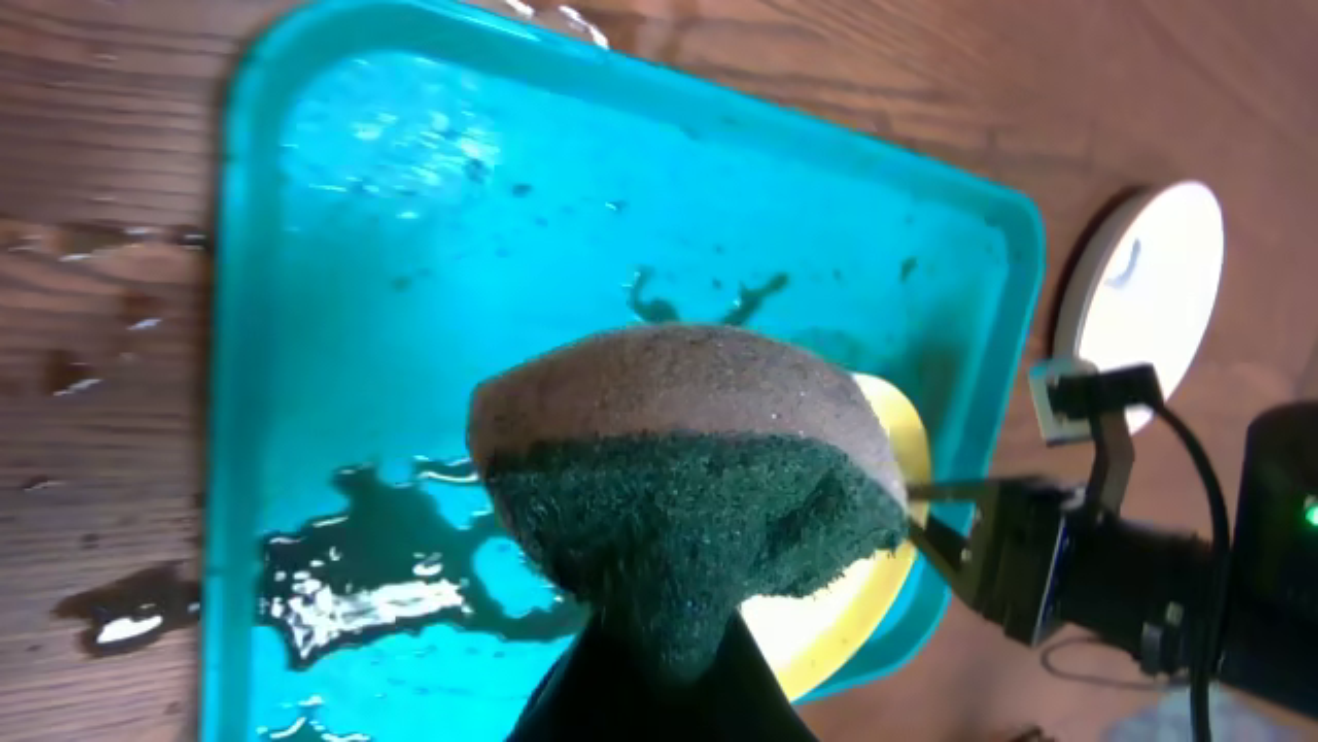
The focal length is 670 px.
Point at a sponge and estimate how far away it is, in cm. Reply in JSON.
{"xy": [680, 446], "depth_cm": 6.7}
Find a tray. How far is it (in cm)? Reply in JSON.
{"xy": [505, 194], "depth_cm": 22.7}
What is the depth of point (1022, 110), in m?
0.37
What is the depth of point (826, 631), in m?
0.38
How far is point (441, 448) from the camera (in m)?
0.24
